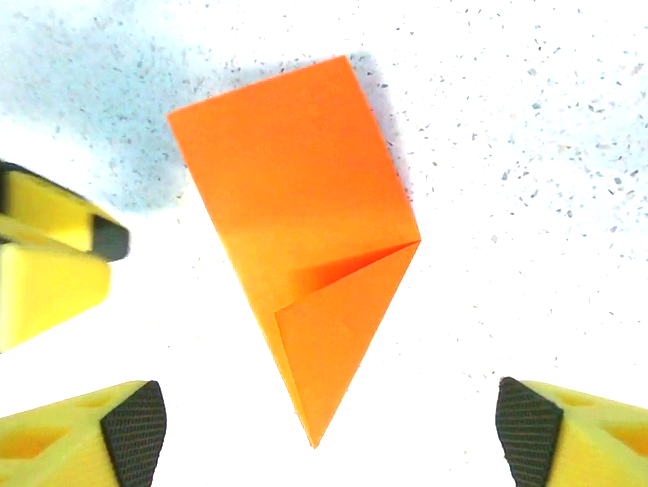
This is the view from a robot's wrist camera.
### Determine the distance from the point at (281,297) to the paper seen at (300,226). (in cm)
About 3.7 centimetres.

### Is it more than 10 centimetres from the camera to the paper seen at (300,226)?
Yes.

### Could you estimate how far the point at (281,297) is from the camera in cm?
Approximately 21.1 centimetres.

